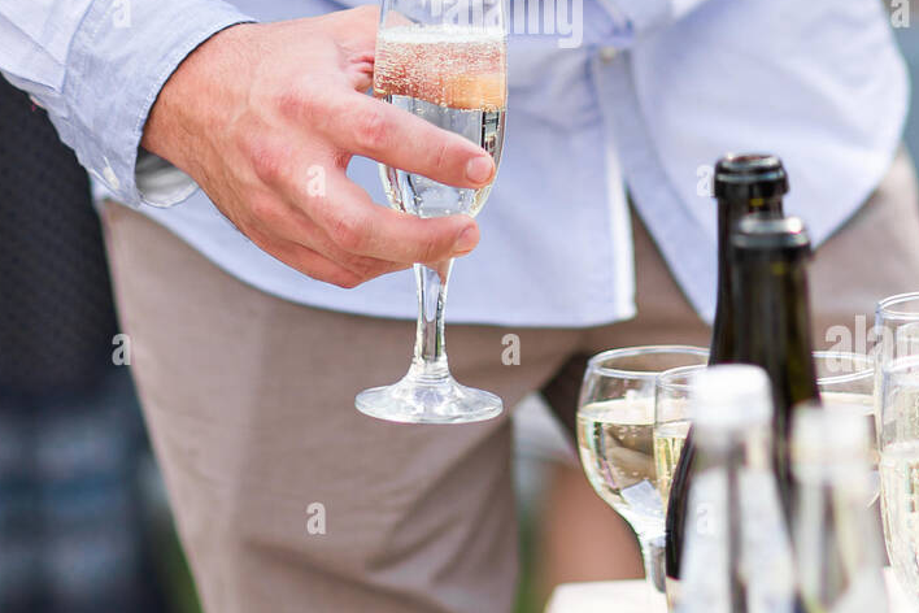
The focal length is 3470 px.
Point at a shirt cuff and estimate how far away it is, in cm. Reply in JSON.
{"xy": [134, 77], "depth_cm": 143.8}
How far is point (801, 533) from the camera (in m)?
1.068
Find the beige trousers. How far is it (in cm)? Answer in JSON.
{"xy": [386, 514], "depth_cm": 170.6}
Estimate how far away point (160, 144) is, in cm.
145.6
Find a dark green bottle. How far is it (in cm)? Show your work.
Location: (732, 207)
Edge pixels: (669, 581), (757, 153)
Apparent size = √((757 - 669)² + (581 - 153)²) = 437 px
Physical size ≈ 15.6 cm
Depth = focal length × physical size / apparent size = 3470 × 15.6 / 437 = 123.9 cm
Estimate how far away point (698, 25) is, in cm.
175.3
